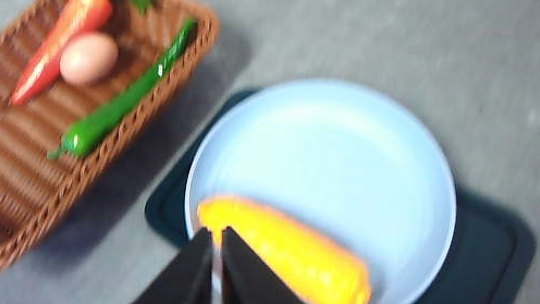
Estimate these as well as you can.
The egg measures 0.060m across.
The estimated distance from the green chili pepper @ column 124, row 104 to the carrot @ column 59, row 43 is 0.103m.
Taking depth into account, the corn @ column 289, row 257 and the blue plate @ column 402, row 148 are 0.136m apart.
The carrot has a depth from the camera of 0.485m.
